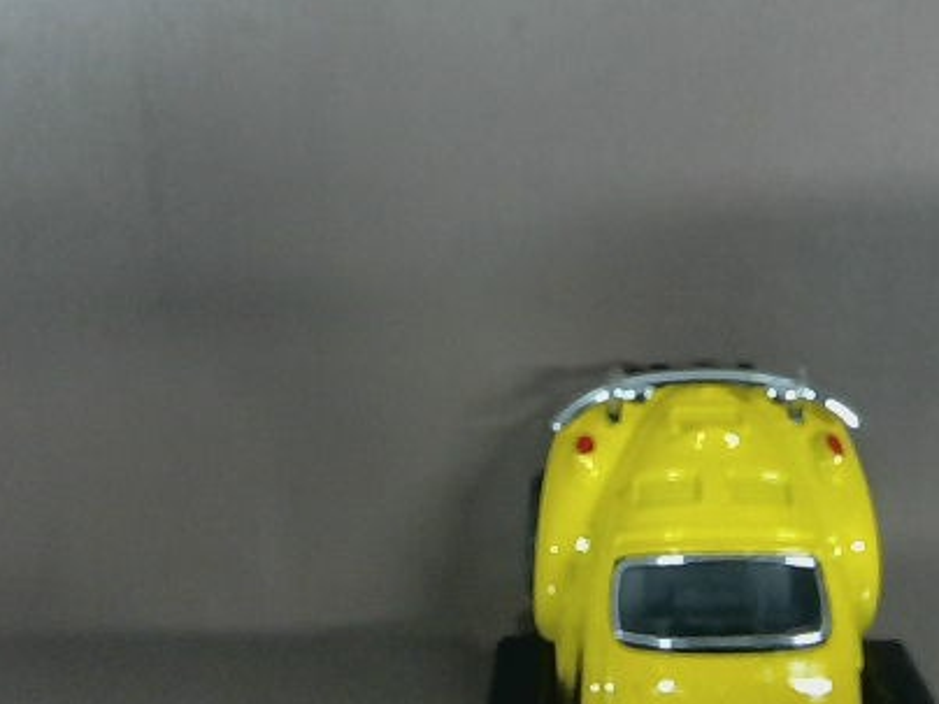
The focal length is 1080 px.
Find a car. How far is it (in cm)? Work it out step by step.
Location: (705, 558)
Endpoints: (533, 619), (872, 619)
Size in the image = 872 - 533 = 339 px
Physical size ≈ 4.3 cm
Depth = focal length × physical size / size in the image = 1080 × 4.3 / 339 = 13.7 cm
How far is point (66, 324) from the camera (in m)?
0.15
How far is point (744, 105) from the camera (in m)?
0.15
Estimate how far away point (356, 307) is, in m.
0.15
